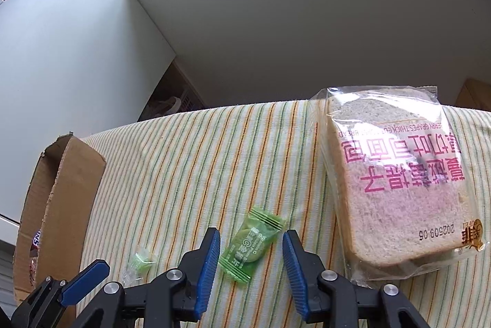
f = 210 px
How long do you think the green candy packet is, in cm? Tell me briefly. The actual length of the green candy packet is close to 4.8 cm.
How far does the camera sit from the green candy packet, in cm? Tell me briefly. From the viewpoint of this photo, the green candy packet is 12.4 cm away.
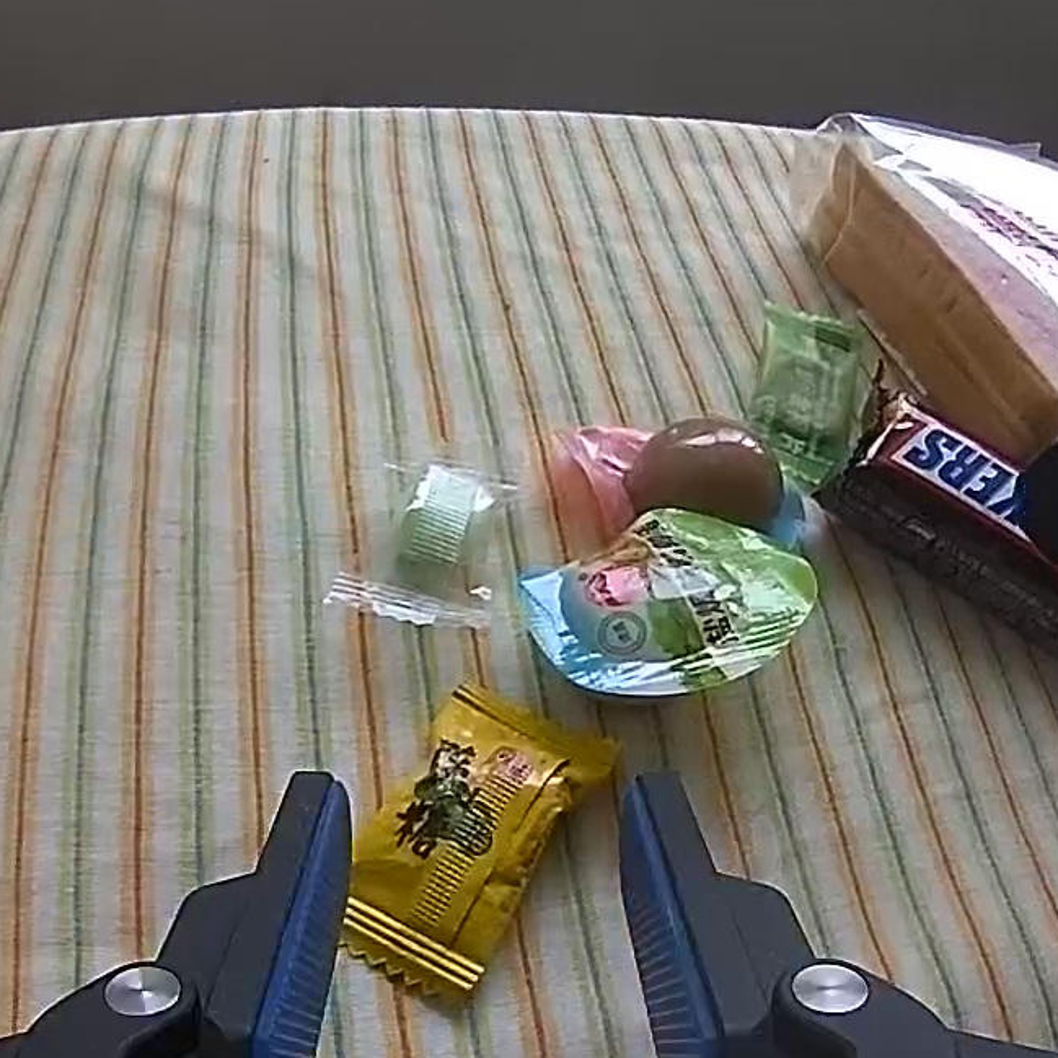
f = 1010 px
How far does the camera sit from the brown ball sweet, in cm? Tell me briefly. From the viewpoint of this photo, the brown ball sweet is 17.7 cm away.
